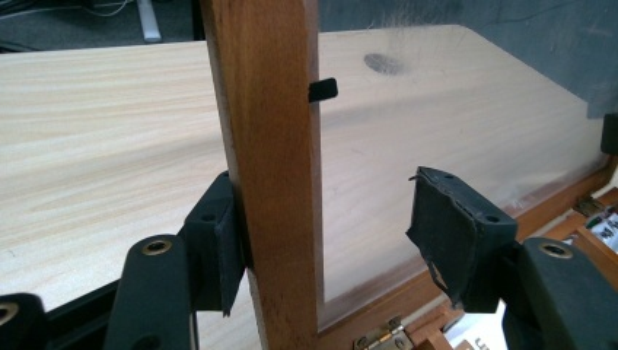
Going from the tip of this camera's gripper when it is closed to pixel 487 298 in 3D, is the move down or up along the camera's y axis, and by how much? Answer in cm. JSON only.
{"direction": "down", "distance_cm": 2.3}

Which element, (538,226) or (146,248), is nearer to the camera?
(146,248)

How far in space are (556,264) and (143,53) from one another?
345 millimetres

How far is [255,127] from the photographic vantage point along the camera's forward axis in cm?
6.4

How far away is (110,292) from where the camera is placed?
6.4 cm

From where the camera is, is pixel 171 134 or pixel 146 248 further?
pixel 171 134

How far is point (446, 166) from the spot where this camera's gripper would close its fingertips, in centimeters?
4.4

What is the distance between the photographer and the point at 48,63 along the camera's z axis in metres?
0.265

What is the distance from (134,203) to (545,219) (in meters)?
0.245

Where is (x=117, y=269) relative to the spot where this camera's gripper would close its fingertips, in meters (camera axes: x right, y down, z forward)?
(-0.113, 0.044, 0.056)

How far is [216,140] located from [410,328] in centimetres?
18.6

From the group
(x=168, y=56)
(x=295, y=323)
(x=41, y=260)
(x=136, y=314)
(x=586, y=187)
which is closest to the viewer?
(x=136, y=314)

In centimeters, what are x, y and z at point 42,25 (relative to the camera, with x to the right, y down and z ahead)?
(-108.2, -60.9, 128.3)

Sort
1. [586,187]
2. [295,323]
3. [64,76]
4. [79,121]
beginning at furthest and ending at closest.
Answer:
1. [64,76]
2. [79,121]
3. [586,187]
4. [295,323]

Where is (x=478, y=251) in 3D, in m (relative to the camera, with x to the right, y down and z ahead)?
(0.039, 0.017, 0.071)

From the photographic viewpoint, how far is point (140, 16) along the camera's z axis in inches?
57.49

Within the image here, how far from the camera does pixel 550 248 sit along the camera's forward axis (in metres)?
0.067

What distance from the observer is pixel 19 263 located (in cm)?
16.0

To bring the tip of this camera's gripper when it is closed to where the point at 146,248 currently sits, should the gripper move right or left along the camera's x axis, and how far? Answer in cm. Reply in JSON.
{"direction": "left", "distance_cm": 4.5}

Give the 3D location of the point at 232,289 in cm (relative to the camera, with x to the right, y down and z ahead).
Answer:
(-1.9, 2.9, 7.9)

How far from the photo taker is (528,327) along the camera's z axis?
6.3 cm

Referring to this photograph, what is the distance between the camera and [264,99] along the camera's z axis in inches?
2.46

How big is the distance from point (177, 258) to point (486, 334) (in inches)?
5.79

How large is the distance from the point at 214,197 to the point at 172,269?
0.92 inches

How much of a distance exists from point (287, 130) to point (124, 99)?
242mm

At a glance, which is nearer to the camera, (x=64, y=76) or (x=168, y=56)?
(x=64, y=76)

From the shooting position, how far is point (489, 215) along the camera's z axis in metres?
0.073
